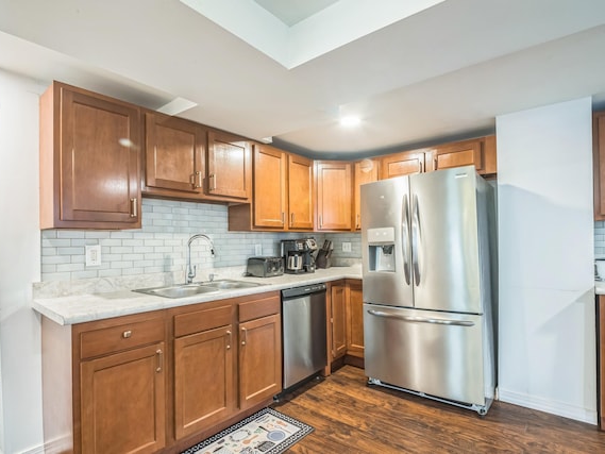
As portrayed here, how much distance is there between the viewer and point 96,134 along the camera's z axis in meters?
1.94

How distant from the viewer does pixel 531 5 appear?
4.29ft

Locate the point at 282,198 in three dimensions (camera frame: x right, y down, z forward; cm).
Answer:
(-20, -28, 330)

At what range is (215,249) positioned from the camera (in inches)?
117

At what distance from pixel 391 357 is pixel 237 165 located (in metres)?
2.04

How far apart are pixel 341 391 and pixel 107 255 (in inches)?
83.5

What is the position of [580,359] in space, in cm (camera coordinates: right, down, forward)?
(196, 94, 246)

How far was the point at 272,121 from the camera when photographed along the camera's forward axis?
8.43 ft

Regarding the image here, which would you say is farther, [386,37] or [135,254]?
[135,254]

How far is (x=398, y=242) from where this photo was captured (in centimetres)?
274

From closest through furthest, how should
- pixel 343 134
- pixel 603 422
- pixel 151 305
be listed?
pixel 151 305, pixel 603 422, pixel 343 134

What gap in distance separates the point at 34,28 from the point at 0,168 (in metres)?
0.94

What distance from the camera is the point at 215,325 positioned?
2.14 metres

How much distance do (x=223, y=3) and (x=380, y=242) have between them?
2045 mm

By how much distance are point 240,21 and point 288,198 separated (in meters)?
2.01

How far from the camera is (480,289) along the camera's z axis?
2.43m

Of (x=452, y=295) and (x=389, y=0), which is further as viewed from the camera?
(x=452, y=295)

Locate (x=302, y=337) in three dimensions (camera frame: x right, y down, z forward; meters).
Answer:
(0.00, 0.92, 2.81)

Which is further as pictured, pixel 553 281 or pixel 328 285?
pixel 328 285

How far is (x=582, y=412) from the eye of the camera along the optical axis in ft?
7.96

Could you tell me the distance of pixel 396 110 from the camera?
2633 millimetres

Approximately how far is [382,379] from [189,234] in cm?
201

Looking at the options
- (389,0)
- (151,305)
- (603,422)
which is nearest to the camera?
(389,0)
